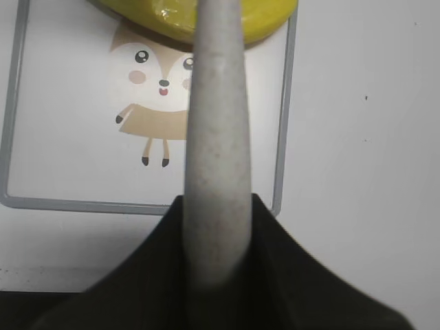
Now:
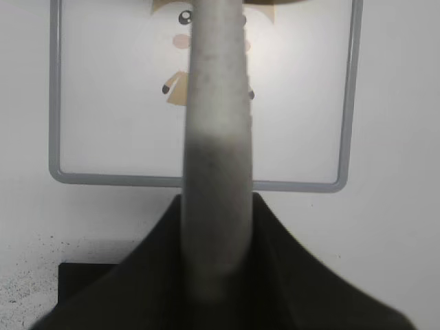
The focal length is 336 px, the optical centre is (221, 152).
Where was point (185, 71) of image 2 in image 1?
[139, 103]
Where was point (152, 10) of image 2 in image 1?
[111, 48]
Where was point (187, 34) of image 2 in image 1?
[142, 71]
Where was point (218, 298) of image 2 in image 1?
moved
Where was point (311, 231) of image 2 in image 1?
hidden
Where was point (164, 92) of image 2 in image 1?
[117, 122]
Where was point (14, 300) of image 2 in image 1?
out of view
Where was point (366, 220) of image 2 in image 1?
hidden
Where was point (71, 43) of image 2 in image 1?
[29, 72]
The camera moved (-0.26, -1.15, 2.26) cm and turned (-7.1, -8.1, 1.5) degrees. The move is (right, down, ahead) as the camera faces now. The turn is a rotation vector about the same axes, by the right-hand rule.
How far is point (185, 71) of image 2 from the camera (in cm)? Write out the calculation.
Match in image 1: (139, 103)
Lens distortion: small
Corrected for the turn = (139, 103) rotated by (7.1, 8.1, -1.5) degrees = (185, 63)
Shift in y = 63 - 71 = -8 px, too small to triangulate
Depth: about 24.6 cm
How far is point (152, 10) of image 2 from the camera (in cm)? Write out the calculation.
Match in image 1: (111, 48)
Lens distortion: small
Corrected for the turn = (111, 48) rotated by (7.1, 8.1, -1.5) degrees = (155, 7)
Shift in x = 155 - 152 = 3 px, too small to triangulate
Depth: about 24.2 cm
